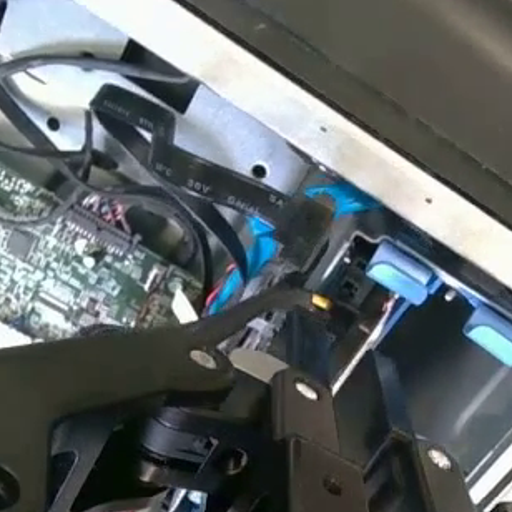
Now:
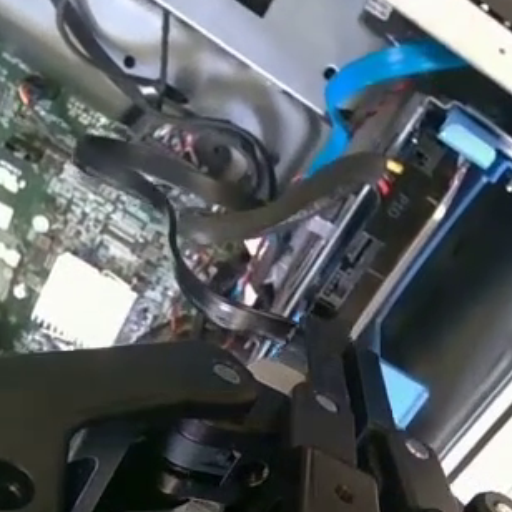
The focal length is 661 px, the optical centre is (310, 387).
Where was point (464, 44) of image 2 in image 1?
[389, 194]
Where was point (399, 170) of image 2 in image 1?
[326, 305]
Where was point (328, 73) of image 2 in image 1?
[257, 171]
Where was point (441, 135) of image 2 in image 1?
[370, 272]
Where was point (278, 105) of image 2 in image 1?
hidden
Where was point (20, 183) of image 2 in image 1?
out of view
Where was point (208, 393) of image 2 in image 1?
on the gripper
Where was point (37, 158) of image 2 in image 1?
out of view
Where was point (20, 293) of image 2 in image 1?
out of view
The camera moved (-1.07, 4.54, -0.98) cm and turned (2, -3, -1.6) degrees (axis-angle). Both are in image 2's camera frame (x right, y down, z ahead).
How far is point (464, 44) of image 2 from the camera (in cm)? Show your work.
Same point in image 1: (389, 194)
Lens distortion: small
Without the rotation = (389, 194) rotated by (-2, 3, 1.6) degrees = (428, 220)
Parallax in y = 220 - 44 = 176 px
Pixels from centre = 220 - 387 = -167 px
Depth = (focal length · move down - pixels from centre · move ahead) / parallax = (661 · 4.54 - (-167) · (-0.98)) / 176 = (3000.94 - 163.66) / 176 = 2837.28 / 176 = 16.1 cm
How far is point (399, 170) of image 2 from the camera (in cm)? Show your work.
Same point in image 1: (326, 305)
Lens distortion: small
Without the rotation = (326, 305) rotated by (-2, 3, 1.6) degrees = (363, 329)
Parallax in y = 329 - 170 = 159 px
Pixels from centre = 329 - 387 = -58 px
Depth = (focal length · move down - pixels from centre · move ahead) / parallax = (661 · 4.54 - (-58) · (-0.98)) / 159 = (3000.94 - 56.84) / 159 = 2944.1 / 159 = 18.5 cm
